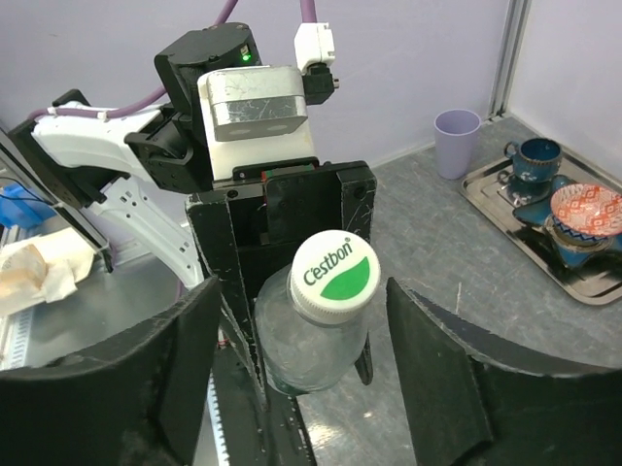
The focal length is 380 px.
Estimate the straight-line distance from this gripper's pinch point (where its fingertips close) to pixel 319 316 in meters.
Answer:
0.017

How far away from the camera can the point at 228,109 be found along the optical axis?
16.3 centimetres

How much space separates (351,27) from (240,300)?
67.3cm

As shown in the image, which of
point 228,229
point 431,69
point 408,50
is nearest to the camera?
point 228,229

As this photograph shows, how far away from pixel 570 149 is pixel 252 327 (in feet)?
2.883

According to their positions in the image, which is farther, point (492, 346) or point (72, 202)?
point (72, 202)

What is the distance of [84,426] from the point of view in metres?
0.057

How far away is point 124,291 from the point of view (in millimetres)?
795

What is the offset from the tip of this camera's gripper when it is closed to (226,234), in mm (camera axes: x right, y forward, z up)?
(-41, 52, 20)

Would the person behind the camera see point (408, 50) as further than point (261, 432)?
Yes

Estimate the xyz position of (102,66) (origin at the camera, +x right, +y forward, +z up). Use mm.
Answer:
(-341, 620, 276)

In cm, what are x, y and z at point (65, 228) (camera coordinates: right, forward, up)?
(-61.5, 95.1, 1.3)

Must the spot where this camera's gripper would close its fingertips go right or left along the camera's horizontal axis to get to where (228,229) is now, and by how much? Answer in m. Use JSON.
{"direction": "left", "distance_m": 0.040}

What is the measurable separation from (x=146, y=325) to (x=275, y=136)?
5.33 inches

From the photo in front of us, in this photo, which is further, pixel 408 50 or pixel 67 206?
pixel 408 50

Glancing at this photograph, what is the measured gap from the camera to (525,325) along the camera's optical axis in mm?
594

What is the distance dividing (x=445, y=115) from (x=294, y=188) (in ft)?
2.166

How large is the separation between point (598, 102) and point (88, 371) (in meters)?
0.933

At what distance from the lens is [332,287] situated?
132 millimetres

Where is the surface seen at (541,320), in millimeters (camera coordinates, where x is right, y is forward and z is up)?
(367, 593, -138)

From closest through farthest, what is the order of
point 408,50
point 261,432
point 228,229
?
point 228,229, point 261,432, point 408,50

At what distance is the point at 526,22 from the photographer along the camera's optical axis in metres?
0.807

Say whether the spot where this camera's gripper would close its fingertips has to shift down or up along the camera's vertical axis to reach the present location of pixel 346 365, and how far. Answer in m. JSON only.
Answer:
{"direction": "down", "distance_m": 0.045}

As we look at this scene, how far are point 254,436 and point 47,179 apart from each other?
44.8cm

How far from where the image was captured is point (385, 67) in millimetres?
799

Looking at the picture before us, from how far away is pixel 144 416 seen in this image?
0.077 m

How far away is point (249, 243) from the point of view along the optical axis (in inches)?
9.45
